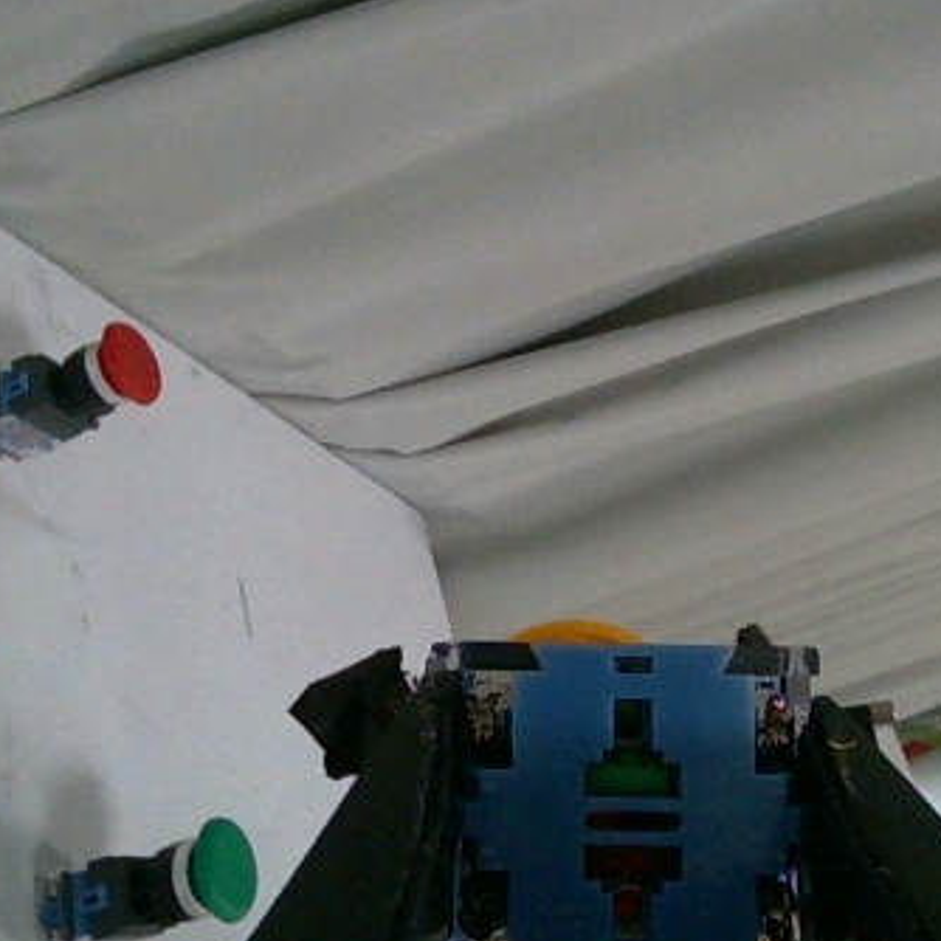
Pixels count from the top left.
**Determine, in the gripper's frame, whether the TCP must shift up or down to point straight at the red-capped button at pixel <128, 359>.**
Down

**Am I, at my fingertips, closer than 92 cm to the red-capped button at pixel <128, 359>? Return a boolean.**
True

